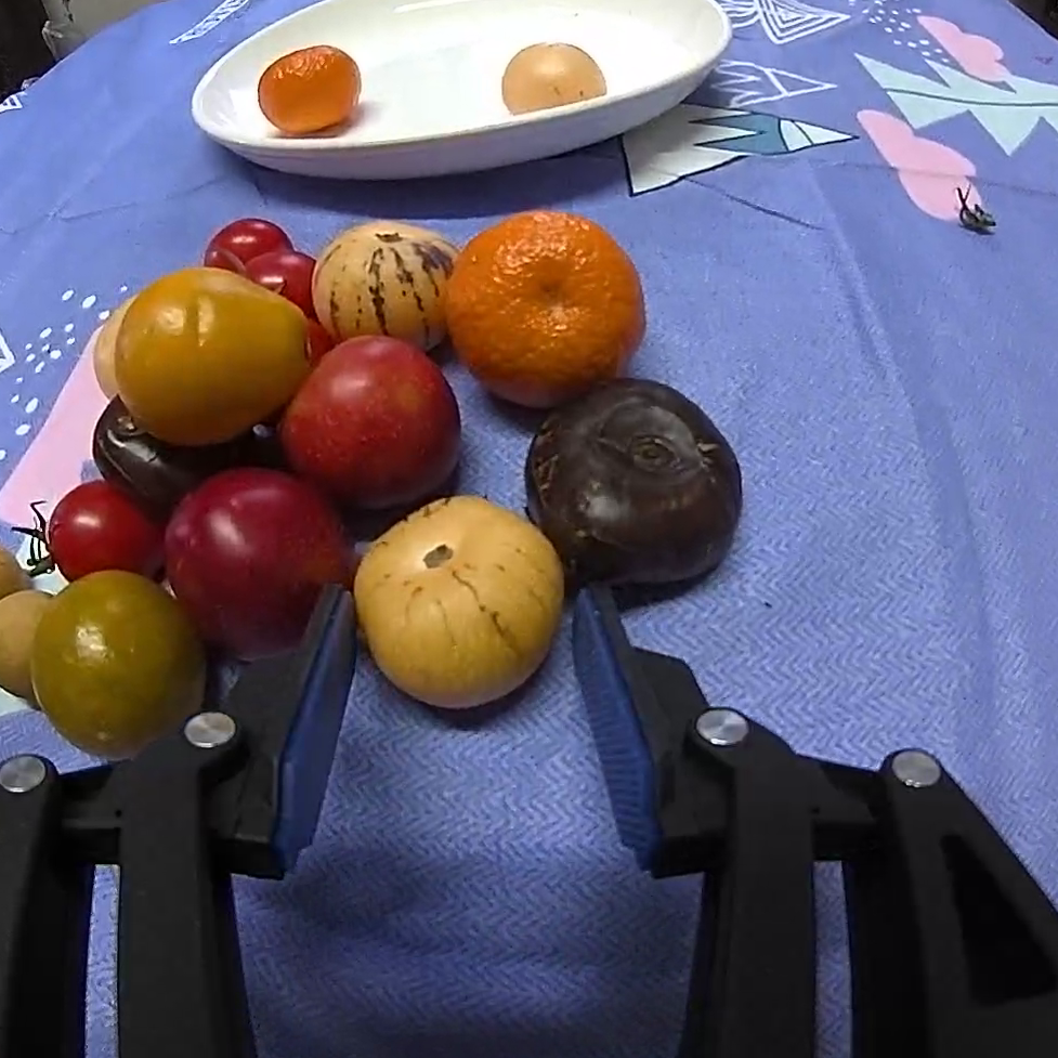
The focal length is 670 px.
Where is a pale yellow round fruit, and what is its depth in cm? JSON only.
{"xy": [456, 595], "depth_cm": 10.6}
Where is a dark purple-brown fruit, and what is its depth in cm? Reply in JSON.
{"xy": [630, 472], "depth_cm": 12.6}
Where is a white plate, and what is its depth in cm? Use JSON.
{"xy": [432, 42], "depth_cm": 32.9}
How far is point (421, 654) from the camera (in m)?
0.105
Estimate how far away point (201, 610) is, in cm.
11.8
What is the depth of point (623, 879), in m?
0.097
